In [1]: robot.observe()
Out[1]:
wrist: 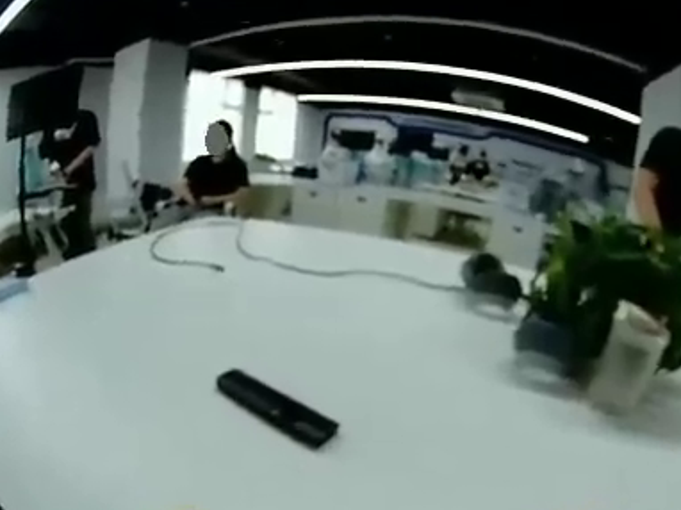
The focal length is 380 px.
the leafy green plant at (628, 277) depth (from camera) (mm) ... 402
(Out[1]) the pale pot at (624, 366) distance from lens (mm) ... 360
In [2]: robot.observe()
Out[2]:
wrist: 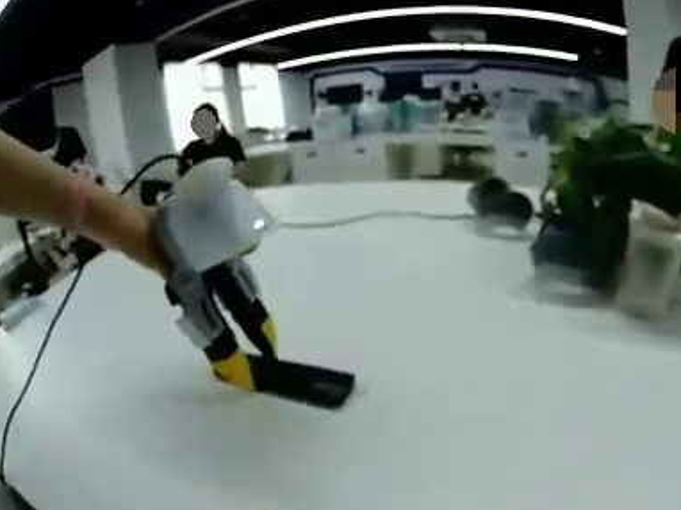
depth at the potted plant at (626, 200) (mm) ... 391
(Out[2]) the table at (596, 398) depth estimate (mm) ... 263
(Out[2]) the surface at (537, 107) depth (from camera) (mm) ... 2827
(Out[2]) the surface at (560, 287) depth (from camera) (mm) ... 457
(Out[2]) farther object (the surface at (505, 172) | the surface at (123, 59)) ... surface at (123, 59)
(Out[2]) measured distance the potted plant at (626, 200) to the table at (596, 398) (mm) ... 283
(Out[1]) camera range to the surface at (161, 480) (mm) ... 250
